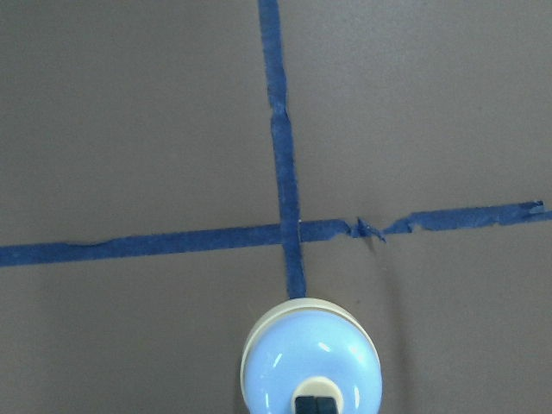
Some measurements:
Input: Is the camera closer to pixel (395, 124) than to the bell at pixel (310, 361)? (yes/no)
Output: No.
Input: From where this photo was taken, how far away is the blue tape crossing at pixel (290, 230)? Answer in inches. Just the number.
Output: 7.7
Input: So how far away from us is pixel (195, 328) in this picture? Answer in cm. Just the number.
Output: 19.5
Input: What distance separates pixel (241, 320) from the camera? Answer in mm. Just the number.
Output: 195
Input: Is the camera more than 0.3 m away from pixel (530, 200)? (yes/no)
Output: No.
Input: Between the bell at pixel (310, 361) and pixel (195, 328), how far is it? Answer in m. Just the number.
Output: 0.063
